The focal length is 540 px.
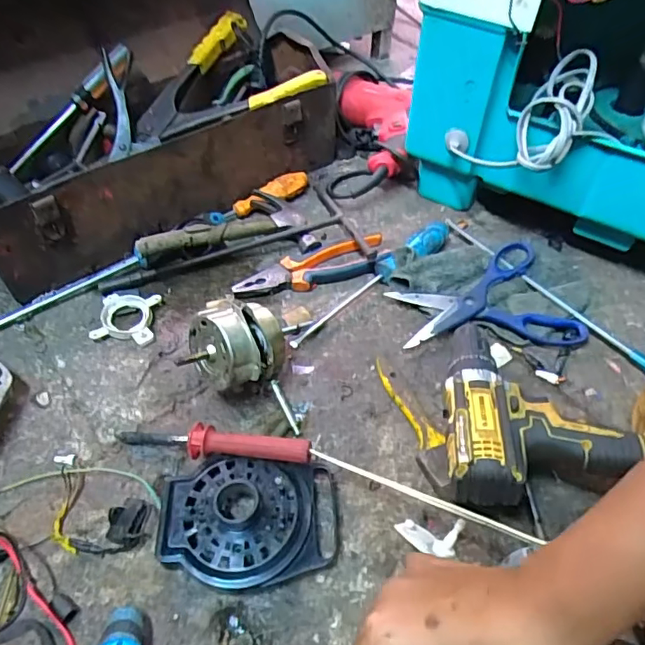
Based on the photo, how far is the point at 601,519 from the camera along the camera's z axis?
0.260m

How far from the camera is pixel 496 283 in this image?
0.616 metres

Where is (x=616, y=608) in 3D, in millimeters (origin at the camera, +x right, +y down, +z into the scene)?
(127, 124, 237)

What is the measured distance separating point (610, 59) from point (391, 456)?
586 mm

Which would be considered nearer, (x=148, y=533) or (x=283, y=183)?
(x=148, y=533)

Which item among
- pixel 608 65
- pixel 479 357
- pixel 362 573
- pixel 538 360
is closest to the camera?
pixel 362 573

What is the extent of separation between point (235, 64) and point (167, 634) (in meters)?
0.682

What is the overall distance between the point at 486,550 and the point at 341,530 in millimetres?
121

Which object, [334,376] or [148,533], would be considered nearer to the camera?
[148,533]

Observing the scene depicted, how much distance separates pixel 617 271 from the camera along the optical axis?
66.2 cm

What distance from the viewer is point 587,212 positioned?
60.3cm

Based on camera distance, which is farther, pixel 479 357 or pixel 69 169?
pixel 69 169

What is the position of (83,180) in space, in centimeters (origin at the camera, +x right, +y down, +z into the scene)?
(-24.4, -14.5, 55.3)

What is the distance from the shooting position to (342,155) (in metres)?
0.791

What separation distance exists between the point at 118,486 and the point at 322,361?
0.227 meters

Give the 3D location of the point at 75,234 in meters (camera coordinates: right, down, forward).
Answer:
(-0.270, -0.096, 0.589)

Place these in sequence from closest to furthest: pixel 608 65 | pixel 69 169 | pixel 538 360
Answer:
pixel 538 360, pixel 69 169, pixel 608 65

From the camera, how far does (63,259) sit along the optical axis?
0.594 metres

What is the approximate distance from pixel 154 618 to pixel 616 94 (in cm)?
82.1

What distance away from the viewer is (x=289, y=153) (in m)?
0.712

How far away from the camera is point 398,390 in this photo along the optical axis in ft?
1.735

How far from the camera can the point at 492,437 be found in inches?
17.09

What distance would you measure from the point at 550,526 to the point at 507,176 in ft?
1.182
